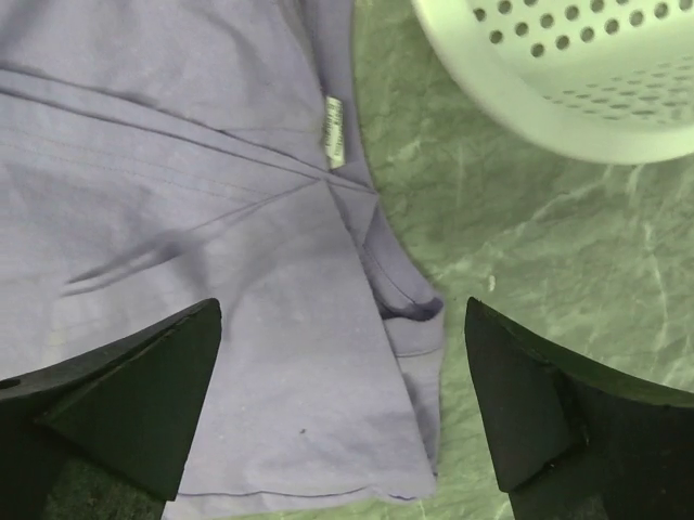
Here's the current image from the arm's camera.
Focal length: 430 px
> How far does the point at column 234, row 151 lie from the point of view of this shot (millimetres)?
Estimated at 186 millimetres.
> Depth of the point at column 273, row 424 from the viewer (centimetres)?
Approximately 23.6 centimetres.
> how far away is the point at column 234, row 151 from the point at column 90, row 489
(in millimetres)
Around 140 millimetres, point to point.
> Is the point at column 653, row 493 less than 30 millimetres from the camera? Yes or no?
No.
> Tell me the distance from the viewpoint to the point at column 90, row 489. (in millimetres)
The camera is 79 millimetres from the point at column 90, row 489.
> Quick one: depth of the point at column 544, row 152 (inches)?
The depth is 8.3 inches.
